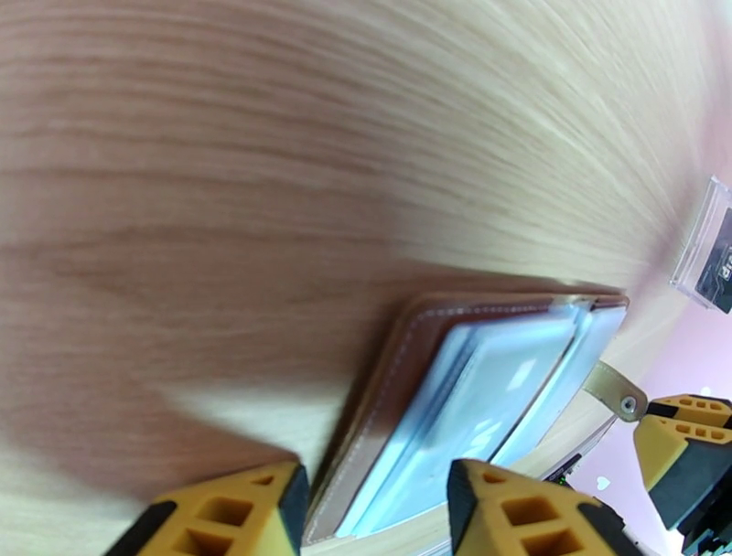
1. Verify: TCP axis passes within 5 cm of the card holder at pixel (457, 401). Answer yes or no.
Yes
